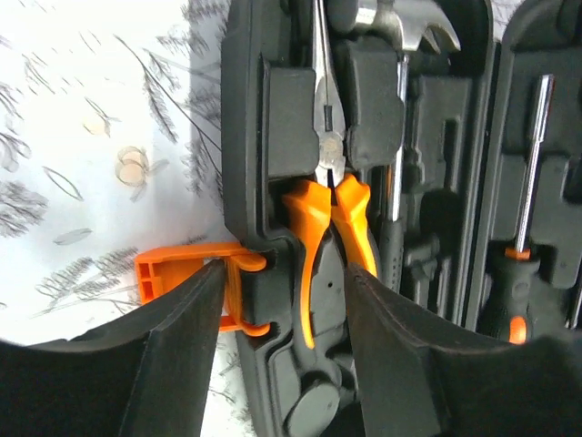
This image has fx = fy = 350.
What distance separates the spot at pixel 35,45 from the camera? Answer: About 104 mm
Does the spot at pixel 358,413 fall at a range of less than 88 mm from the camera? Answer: No
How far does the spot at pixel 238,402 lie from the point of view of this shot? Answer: About 182 mm
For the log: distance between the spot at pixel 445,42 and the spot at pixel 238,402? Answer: About 211 mm
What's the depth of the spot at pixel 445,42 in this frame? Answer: About 174 mm
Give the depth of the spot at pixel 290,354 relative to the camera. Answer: About 162 mm
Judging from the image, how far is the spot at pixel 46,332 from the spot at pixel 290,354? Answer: About 97 mm
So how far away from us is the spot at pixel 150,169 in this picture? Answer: About 131 mm
